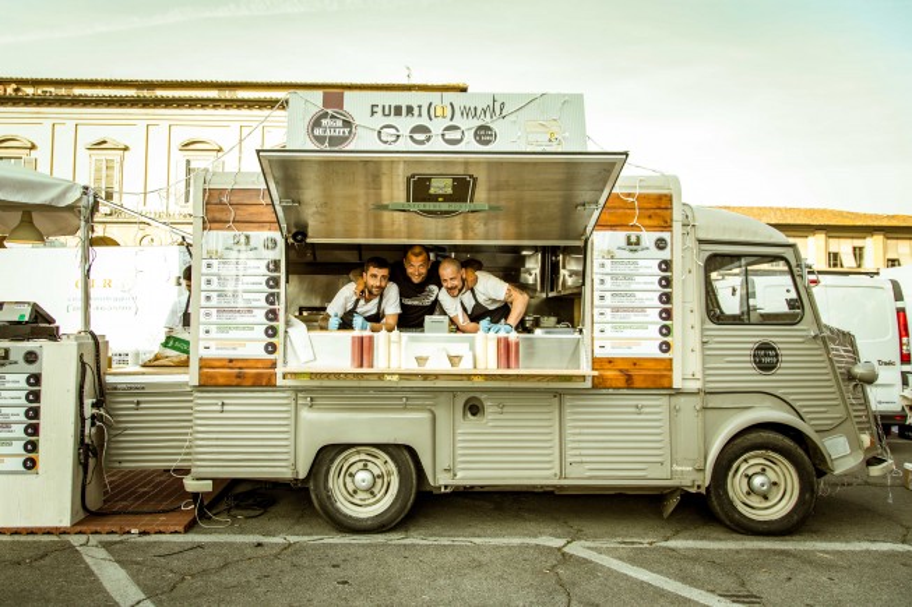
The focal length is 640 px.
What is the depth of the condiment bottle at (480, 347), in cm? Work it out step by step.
Opposite edges: (480, 330), (480, 369)
True size ~ 29.5 cm
Size in the image = 369 - 330 = 39 px
Depth = focal length * true size / size in the image = 640 * 29.5 / 39 = 484.1 cm
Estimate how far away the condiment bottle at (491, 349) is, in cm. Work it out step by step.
Opposite edges: (491, 333), (491, 369)
True size ~ 26.9 cm
Size in the image = 369 - 333 = 36 px
Depth = focal length * true size / size in the image = 640 * 26.9 / 36 = 478.2 cm
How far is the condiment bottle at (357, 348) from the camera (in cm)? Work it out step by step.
Opposite edges: (356, 332), (356, 368)
True size ~ 27.1 cm
Size in the image = 368 - 332 = 36 px
Depth = focal length * true size / size in the image = 640 * 27.1 / 36 = 481.8 cm
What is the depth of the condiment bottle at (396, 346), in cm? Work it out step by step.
Opposite edges: (395, 330), (395, 369)
True size ~ 29.4 cm
Size in the image = 369 - 330 = 39 px
Depth = focal length * true size / size in the image = 640 * 29.4 / 39 = 482.5 cm
